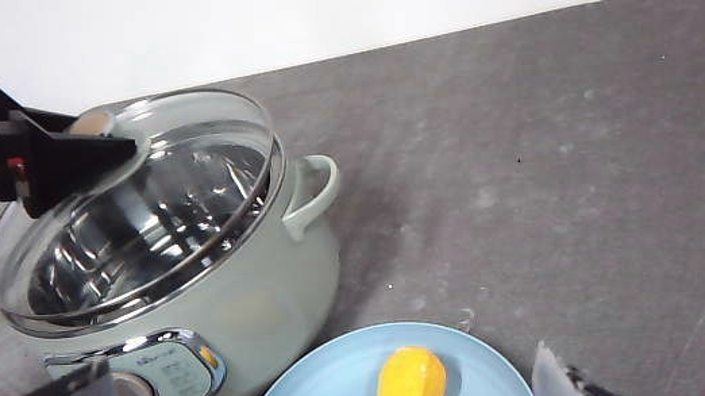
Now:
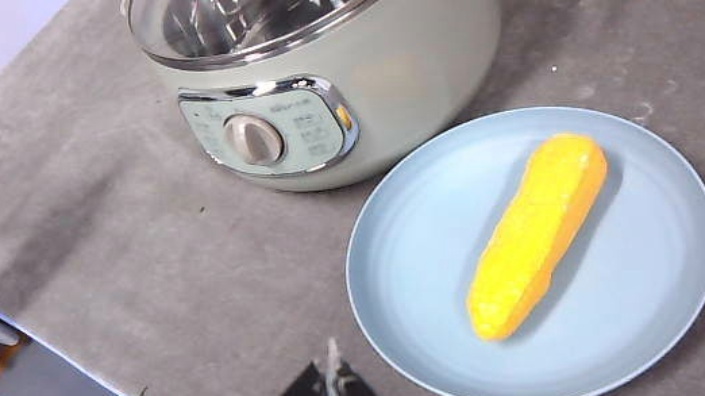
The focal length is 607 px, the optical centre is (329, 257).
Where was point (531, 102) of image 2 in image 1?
[376, 317]
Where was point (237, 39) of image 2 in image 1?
[101, 295]
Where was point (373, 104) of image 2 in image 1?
[235, 343]
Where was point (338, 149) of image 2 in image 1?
[208, 388]
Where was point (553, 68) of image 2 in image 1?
[389, 286]
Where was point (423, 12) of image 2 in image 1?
[268, 262]
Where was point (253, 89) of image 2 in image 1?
[118, 348]
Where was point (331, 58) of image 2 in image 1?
[192, 311]
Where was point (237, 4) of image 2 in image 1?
[96, 261]
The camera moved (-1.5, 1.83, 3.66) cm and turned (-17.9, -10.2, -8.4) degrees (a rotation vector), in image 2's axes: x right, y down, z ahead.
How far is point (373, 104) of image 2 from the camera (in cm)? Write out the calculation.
Same point in image 1: (235, 343)
Lens distortion: small
Without the rotation = (235, 343) rotated by (17.9, 10.2, 8.4) degrees = (347, 145)
Shift in y = 145 - 104 = 41 px
Pixels from centre = 145 - 257 = -112 px
Depth = (focal length × move down - pixels from centre × move ahead) / shift = (607 × 1.83 - (-112) × 3.66) / 41 = (1110.81 - (-409.92)) / 41 = 1520.73 / 41 = 37.1 cm
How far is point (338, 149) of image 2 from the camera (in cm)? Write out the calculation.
Same point in image 1: (208, 388)
Lens distortion: small
Without the rotation = (208, 388) rotated by (17.9, 10.2, 8.4) degrees = (316, 185)
Shift in y = 185 - 149 = 36 px
Pixels from centre = 185 - 257 = -72 px
Depth = (focal length × move down - pixels from centre × move ahead) / shift = (607 × 1.83 - (-72) × 3.66) / 36 = (1110.81 - (-263.52)) / 36 = 1374.33 / 36 = 38.2 cm
